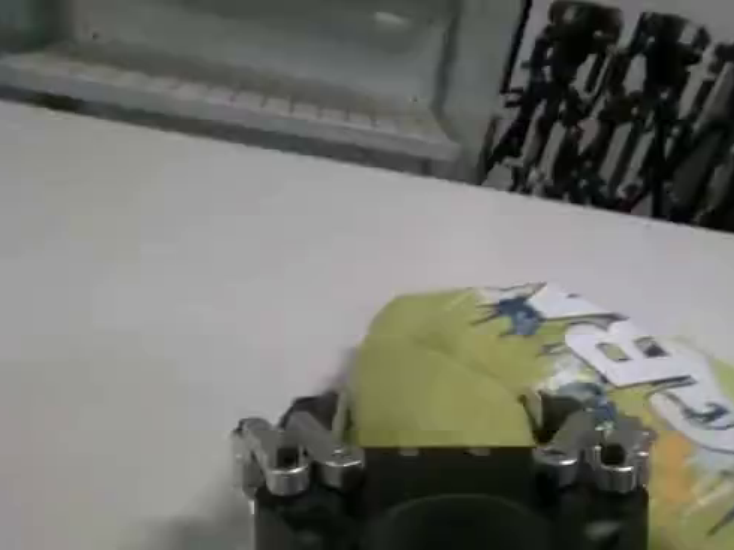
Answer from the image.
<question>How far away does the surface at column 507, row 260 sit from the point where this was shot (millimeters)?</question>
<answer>437 millimetres.</answer>
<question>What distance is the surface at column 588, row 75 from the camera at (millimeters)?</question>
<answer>1047 millimetres.</answer>
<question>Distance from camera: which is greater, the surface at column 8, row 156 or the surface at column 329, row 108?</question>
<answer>The surface at column 329, row 108.</answer>
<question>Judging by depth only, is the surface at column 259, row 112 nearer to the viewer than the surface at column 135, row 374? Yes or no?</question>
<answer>No.</answer>
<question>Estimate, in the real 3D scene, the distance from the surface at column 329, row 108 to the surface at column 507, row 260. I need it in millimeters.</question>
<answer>807 millimetres.</answer>
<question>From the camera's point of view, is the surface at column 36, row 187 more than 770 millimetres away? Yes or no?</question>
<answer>No.</answer>
